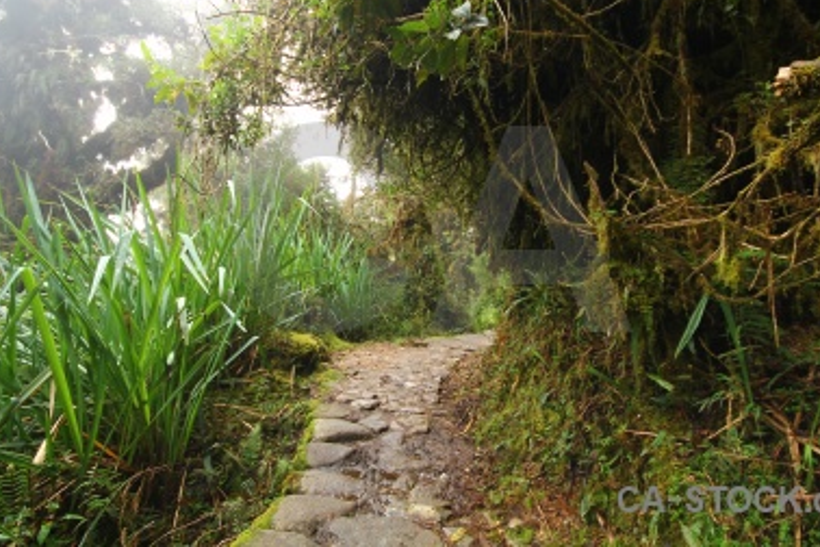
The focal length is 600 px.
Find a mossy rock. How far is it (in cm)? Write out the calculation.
Position in the image: (296, 350)
Opposite edges: (265, 348), (328, 354)
Span in the image = √((328 - 265)² + (354 - 348)²) = 63 px
True span ≈ 44.5 cm
Distance from the camera = focal length · true span / span in the image = 600 · 44.5 / 63 = 423.8 cm
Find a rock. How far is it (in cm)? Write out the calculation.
Position in the image: (309, 513)
Opposite edges: (274, 519), (354, 504)
Span in the image = √((354 - 274)² + (519 - 504)²) = 81 px
True span ≈ 36.7 cm
Distance from the camera = focal length · true span / span in the image = 600 · 36.7 / 81 = 271.9 cm
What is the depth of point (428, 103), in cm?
342.7
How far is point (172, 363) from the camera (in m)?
2.877
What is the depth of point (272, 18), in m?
3.480
